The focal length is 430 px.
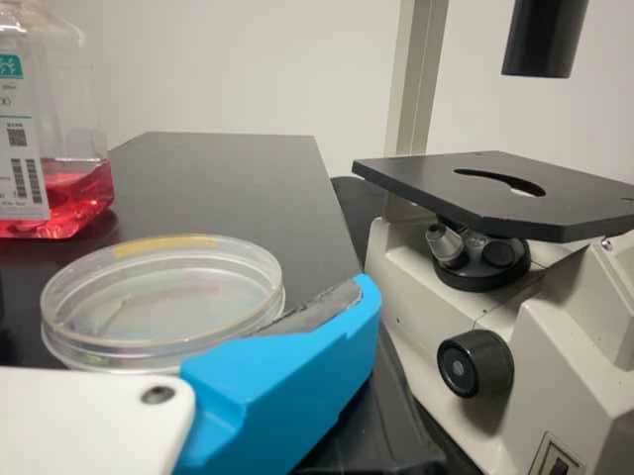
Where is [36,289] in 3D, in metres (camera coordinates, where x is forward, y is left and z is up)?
(0.212, 0.137, -0.026)

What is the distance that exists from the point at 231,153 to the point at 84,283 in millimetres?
352

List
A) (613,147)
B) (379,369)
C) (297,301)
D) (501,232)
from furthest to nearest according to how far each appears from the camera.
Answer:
(613,147) → (501,232) → (297,301) → (379,369)

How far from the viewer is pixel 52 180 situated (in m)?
0.256

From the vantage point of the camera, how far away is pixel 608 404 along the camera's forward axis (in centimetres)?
24.2

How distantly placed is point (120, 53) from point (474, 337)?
102.5cm

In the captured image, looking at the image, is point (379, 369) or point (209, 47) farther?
point (209, 47)

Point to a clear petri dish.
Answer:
(163, 298)

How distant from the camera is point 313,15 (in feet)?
3.254

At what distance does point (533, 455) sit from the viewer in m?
0.287

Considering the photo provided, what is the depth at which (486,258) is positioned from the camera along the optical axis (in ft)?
1.131

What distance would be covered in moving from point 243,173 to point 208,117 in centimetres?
69.7

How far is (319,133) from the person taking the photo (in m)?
1.095

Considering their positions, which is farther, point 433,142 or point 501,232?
point 433,142

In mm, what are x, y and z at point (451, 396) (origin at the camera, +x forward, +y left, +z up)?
(350, -107, -129)

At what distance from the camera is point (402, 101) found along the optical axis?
0.435 m

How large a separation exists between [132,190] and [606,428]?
0.371m

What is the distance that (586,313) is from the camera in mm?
273
